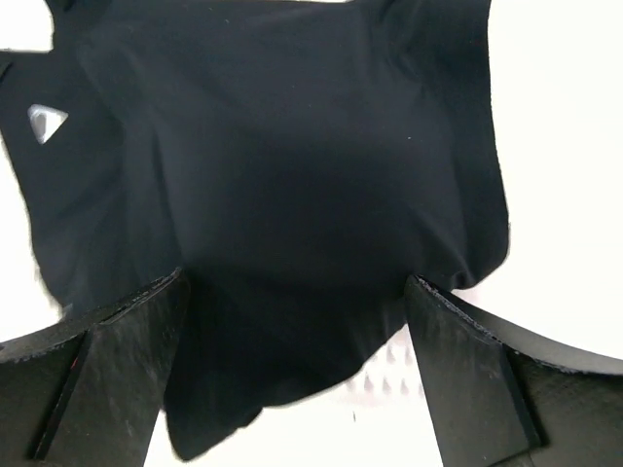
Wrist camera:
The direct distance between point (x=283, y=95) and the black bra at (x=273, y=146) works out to 2.3 cm.
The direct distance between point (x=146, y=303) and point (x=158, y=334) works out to 1.4 cm.
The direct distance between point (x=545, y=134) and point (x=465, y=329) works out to 14.0 cm.
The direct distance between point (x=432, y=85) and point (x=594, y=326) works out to 14.8 cm.
